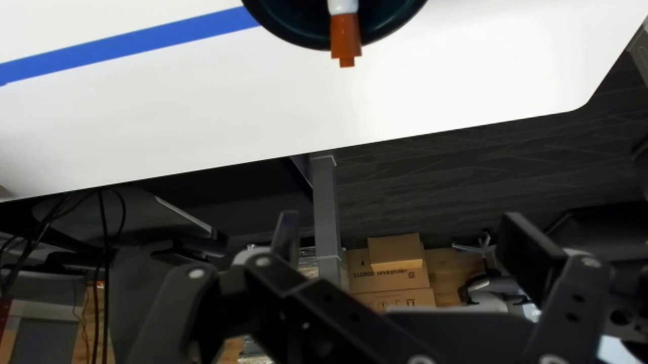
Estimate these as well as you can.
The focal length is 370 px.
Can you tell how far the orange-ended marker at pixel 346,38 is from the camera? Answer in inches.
8.0 inches
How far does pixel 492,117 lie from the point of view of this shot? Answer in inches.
18.7 inches
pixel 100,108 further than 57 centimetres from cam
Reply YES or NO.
NO
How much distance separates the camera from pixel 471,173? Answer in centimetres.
267.2 centimetres
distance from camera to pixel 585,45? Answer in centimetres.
36.6 centimetres
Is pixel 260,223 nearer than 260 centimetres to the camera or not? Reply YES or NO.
YES
